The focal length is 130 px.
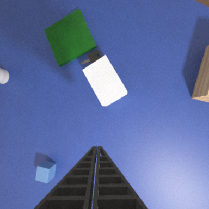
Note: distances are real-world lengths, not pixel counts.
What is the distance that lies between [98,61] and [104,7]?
12.9 centimetres

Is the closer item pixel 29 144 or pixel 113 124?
pixel 113 124

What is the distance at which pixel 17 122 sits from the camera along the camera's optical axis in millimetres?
284

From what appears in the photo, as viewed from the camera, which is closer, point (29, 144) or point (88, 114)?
point (88, 114)

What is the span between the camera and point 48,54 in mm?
275

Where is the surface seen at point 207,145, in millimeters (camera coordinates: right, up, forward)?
(172, -69, 213)

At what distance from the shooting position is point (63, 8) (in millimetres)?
273

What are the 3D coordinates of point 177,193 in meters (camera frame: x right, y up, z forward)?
(0.126, -0.154, 0.218)

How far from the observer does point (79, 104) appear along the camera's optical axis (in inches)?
10.14

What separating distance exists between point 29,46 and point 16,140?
0.216 metres

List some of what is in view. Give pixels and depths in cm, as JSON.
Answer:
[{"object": "key", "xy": [92, 57], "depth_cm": 25.2}, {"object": "block", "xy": [105, 81], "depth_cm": 21.2}, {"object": "tile", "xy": [69, 38], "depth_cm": 25.7}]

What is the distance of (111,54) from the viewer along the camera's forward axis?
249 millimetres

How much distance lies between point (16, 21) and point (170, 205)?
0.499 meters

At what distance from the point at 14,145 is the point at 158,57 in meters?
0.356

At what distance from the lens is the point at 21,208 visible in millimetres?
274

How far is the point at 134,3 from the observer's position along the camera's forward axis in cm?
24.4

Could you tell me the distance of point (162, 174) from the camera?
22.4 centimetres
